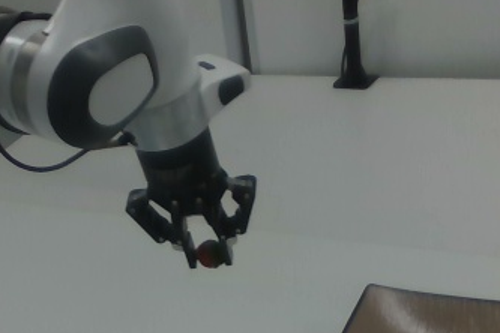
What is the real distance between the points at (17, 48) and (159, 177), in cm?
19.6
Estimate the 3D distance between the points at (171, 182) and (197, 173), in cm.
2.6
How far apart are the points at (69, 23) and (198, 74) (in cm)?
14.6
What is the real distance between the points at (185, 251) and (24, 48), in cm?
31.1
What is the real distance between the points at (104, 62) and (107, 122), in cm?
4.8
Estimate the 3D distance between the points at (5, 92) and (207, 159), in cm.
21.5
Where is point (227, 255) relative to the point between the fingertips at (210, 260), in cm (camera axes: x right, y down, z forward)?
1.6, -0.5, -2.3
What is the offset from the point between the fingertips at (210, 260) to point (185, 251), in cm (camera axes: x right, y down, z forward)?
-2.8, -0.9, -2.0
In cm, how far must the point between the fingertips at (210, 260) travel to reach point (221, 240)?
4.3
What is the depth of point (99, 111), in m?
0.72
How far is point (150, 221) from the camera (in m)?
0.94
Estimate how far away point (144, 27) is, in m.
0.75
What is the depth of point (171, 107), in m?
0.81
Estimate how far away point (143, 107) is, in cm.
80.4
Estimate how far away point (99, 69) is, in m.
0.71
